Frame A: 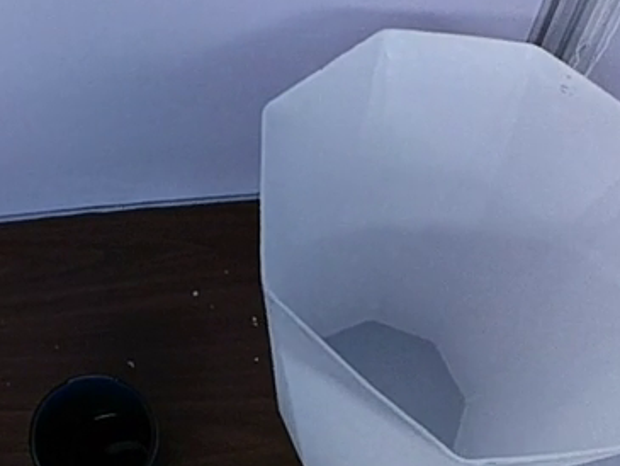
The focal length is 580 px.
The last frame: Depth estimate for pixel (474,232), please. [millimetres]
392
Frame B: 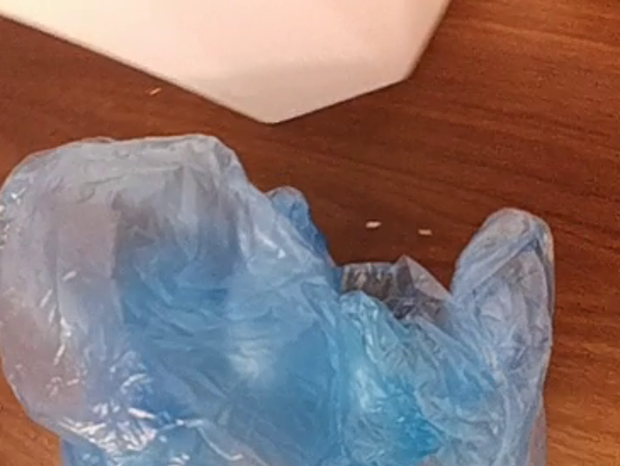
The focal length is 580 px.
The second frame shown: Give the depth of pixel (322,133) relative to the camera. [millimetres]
247
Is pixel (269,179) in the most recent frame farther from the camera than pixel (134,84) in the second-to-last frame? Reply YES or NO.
NO
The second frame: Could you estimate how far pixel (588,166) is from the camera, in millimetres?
211
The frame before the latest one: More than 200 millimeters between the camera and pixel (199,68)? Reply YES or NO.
YES
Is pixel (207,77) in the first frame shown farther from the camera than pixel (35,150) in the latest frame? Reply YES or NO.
YES
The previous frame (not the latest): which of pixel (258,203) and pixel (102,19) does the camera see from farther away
pixel (258,203)
